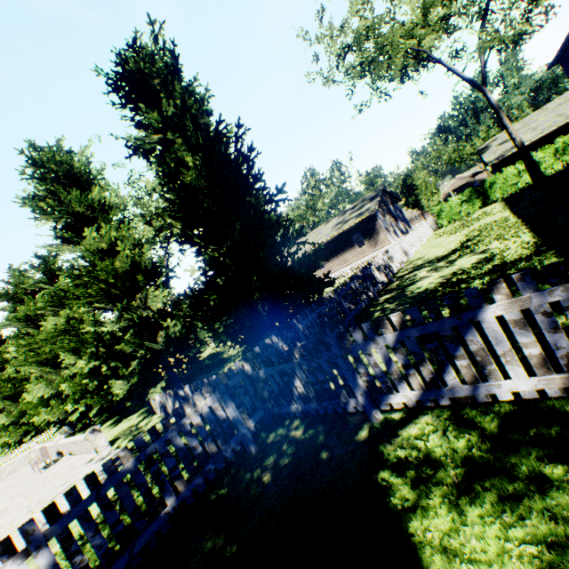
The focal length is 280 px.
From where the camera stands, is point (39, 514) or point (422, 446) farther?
point (39, 514)

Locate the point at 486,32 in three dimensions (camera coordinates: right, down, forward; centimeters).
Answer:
(1299, -1618, 1827)

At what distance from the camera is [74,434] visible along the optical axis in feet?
76.7

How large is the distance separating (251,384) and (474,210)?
2565 cm

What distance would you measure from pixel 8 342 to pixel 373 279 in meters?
32.8

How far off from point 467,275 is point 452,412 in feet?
19.6

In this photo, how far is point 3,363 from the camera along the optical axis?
82.1ft

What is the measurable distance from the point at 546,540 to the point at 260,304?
715cm

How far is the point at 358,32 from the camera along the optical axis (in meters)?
18.4

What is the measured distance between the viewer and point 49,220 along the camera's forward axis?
1272 cm

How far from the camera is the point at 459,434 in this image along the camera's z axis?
9.70 ft

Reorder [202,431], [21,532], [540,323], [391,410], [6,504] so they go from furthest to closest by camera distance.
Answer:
1. [6,504]
2. [202,431]
3. [391,410]
4. [21,532]
5. [540,323]

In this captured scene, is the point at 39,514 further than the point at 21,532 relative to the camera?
Yes

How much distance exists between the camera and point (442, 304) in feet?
23.2

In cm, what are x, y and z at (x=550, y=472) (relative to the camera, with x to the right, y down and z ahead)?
(204, 144, 218)

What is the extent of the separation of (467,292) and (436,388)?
1.29 metres

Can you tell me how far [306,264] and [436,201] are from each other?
4307 centimetres

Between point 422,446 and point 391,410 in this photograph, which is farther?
point 391,410

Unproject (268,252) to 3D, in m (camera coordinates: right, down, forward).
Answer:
(-0.48, -0.97, 8.73)

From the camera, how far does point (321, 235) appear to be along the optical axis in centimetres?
3094

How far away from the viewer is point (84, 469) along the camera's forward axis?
9.90 metres

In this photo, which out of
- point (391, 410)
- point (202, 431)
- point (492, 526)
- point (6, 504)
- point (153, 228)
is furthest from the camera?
point (153, 228)

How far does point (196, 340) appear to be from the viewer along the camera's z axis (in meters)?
13.7
